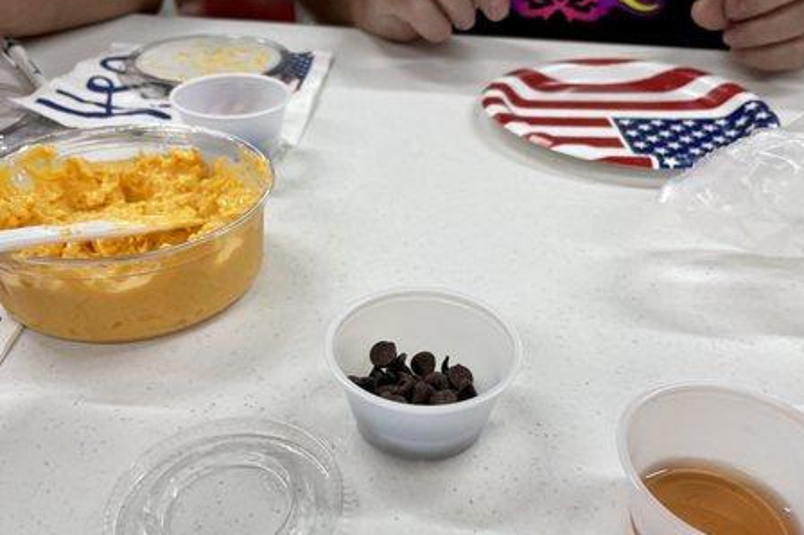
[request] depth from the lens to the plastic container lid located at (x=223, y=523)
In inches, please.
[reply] 14.6 in
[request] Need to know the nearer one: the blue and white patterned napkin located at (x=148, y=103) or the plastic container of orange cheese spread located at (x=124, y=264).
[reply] the plastic container of orange cheese spread
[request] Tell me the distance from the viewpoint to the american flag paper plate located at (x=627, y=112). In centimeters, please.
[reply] 62.8 cm
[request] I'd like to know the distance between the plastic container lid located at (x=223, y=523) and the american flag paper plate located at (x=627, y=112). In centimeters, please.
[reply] 37.6 cm
